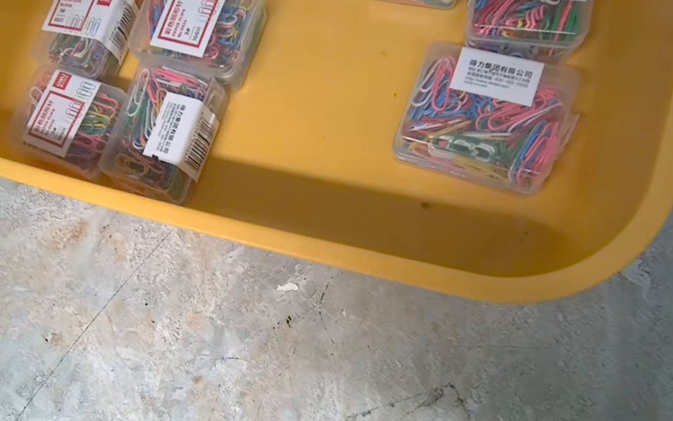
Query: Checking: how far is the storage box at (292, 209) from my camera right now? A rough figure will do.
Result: 0.24 metres.
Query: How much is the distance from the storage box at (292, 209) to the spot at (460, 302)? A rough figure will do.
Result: 0.10 metres.
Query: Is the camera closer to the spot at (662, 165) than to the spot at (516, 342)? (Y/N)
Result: Y.
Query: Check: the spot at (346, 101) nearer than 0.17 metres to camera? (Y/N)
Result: N.
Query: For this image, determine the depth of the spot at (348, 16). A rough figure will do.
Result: 0.28 metres.
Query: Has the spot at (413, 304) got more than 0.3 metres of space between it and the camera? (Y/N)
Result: N.
